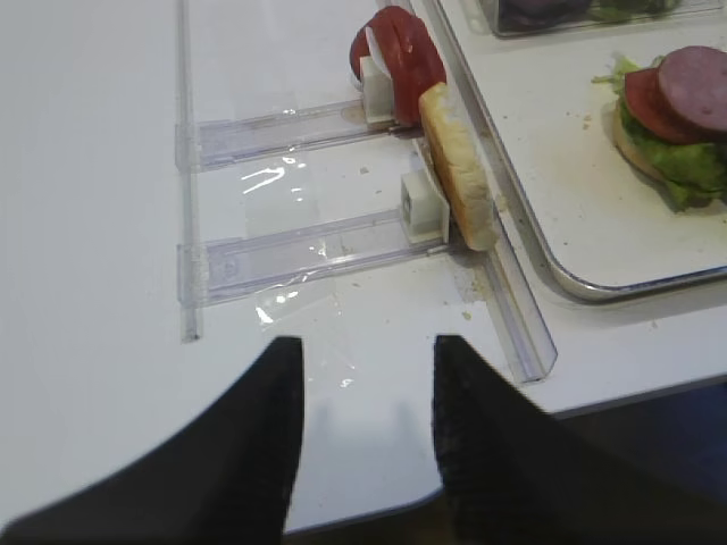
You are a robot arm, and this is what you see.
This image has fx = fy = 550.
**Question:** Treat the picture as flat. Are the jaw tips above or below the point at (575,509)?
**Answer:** above

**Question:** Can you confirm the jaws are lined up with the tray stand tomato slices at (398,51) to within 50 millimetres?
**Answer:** nope

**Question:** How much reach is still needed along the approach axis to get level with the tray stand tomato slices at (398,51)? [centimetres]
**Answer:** 25.1 centimetres

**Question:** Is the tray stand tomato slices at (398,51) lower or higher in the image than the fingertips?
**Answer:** higher

